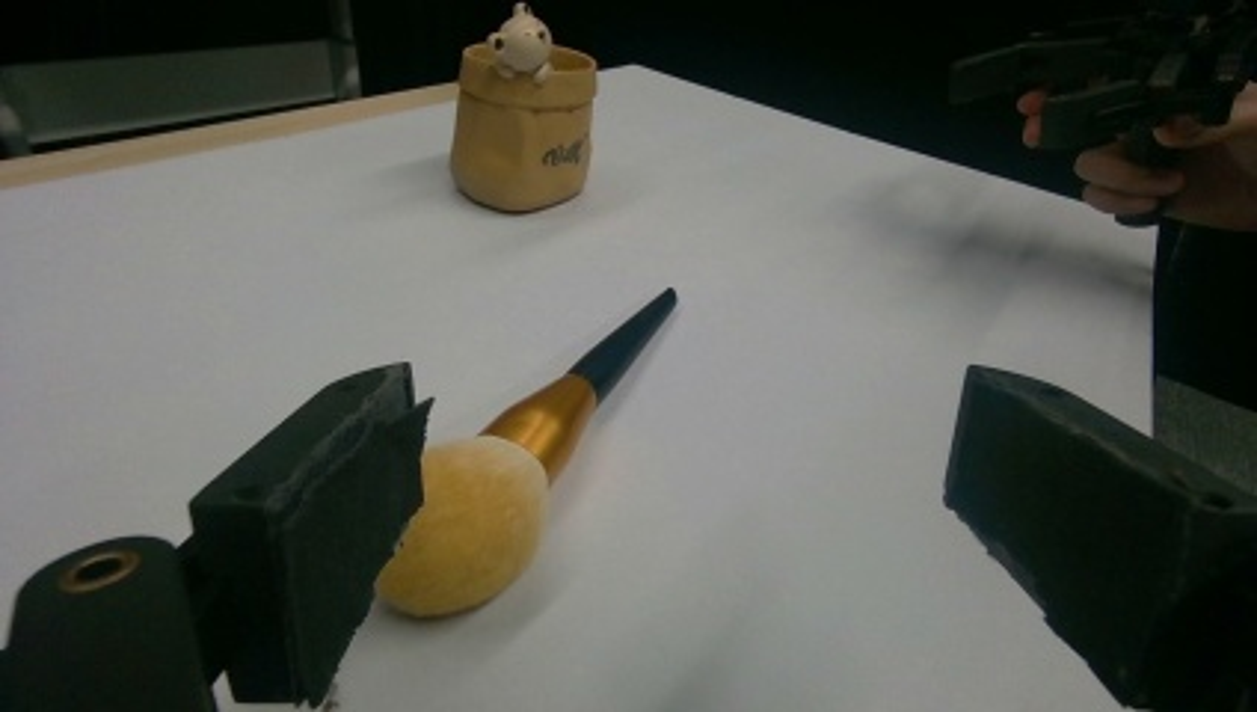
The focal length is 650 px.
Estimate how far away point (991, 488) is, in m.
0.088
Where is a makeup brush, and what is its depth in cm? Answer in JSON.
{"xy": [463, 553], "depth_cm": 16.2}
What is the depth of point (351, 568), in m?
0.075
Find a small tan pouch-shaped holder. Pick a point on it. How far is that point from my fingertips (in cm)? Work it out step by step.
Where the fingertips would meet: at (683, 398), depth ≈ 11.4 cm
Small tan pouch-shaped holder: at (520, 126), depth ≈ 34.1 cm
Ahead = object depth - fingertip depth = 34.1 - 11.4 = 22.7 cm
Right of the fingertips ≈ -6.7 cm
Down from the fingertips ≈ -13.0 cm
Distance = √(ahead² + right² + down²) = √(22.7² + (-6.7)² + (-13.0)²) = 27.0 cm
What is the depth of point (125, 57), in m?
1.386
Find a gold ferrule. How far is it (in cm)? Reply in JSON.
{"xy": [544, 422], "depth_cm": 20.7}
